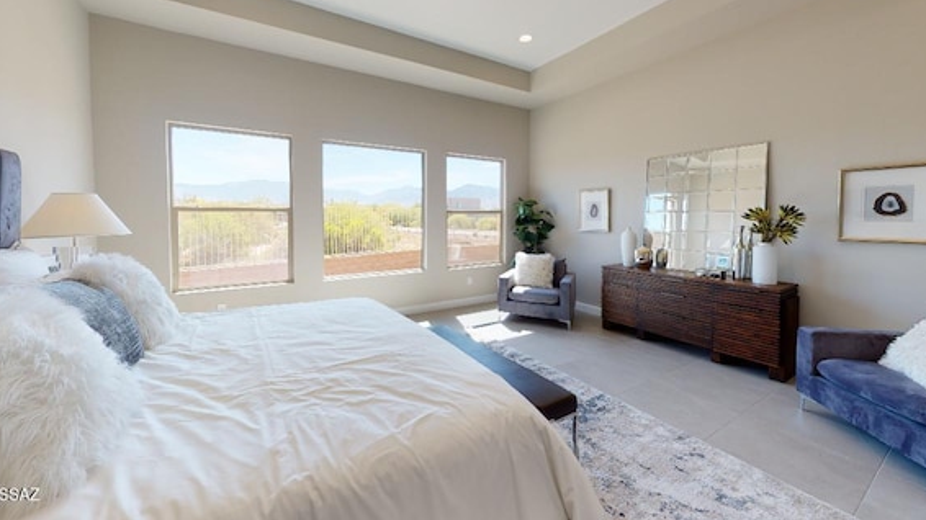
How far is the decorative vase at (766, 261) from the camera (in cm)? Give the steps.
Edge pixels: (764, 242), (764, 285)
Real size ≈ 36.4 cm
Size in the image = 285 − 242 = 43 px
Focal length ≈ 360 px
Distance = focal length × real size / size in the image = 360 × 36.4 / 43 = 304.7 cm
